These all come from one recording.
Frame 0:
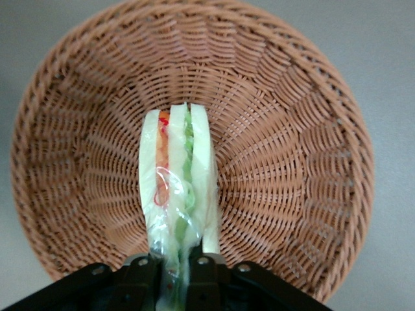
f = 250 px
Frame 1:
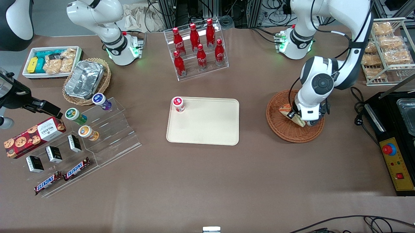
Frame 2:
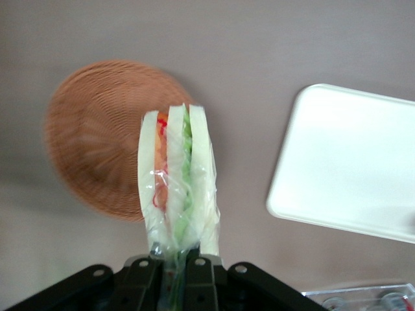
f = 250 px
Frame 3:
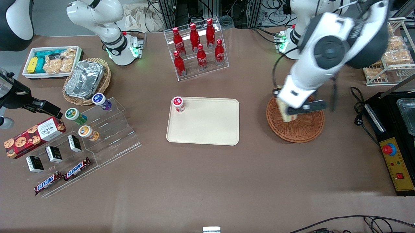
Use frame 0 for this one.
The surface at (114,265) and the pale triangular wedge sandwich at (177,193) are 0.16 meters apart.
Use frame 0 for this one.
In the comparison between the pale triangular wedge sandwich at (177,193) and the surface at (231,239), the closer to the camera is the pale triangular wedge sandwich at (177,193).
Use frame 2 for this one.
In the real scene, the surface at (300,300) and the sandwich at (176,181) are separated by 0.08 meters, point to point.
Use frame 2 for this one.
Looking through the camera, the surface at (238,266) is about 0.11 meters away.
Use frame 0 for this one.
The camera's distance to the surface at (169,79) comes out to 0.22 meters.
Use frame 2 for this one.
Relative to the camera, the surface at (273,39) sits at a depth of 0.41 meters.
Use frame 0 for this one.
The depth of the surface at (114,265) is 0.25 meters.
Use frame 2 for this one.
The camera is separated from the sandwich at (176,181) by 0.13 meters.
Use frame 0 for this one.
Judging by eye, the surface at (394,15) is 0.20 meters from the camera.
